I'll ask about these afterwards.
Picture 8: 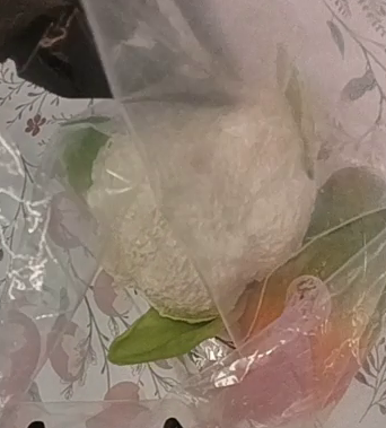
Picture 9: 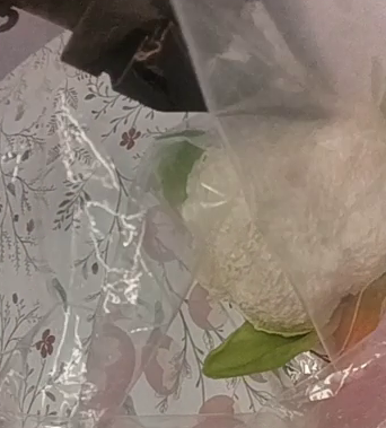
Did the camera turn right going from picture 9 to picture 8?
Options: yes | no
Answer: yes
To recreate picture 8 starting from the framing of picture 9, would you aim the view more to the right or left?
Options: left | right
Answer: right
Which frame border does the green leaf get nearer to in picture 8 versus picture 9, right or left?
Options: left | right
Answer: left
